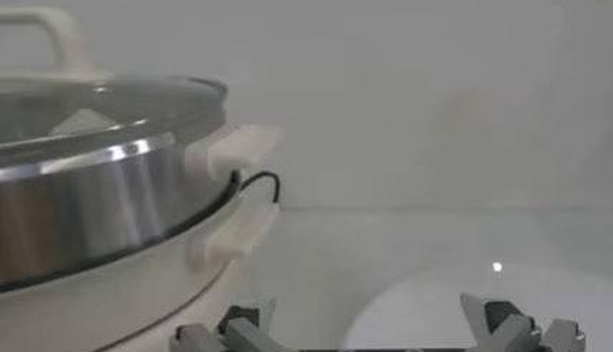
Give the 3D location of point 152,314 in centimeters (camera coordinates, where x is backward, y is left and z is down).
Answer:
(-29.9, 9.5, 8.6)

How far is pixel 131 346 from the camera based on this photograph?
29.0 cm

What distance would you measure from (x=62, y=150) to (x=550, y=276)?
0.458 m

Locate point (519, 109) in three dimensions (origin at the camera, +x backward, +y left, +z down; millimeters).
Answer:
(-609, -284, -89)

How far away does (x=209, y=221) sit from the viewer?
316 millimetres

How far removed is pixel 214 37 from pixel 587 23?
476 mm

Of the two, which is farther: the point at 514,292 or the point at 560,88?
the point at 560,88

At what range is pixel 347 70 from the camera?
0.621m

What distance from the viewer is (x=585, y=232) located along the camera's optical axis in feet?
1.890

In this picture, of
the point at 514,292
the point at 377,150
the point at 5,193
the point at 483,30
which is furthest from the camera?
the point at 377,150

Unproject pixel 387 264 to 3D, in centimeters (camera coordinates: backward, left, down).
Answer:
(-53.4, -9.4, 10.1)

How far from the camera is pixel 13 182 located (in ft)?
0.853

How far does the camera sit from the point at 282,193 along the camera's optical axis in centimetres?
68.8

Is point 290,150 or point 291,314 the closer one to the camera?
point 291,314

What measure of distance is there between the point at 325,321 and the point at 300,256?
0.131 m

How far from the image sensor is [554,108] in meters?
0.603

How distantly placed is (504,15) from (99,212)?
52.1 cm

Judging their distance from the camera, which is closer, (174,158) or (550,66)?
(174,158)

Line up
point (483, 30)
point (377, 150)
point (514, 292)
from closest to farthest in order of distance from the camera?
point (514, 292), point (483, 30), point (377, 150)

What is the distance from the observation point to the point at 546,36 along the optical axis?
1.894 ft

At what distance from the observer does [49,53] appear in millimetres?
703

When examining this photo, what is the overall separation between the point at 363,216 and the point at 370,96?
0.543 ft

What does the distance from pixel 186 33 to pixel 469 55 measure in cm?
37.1
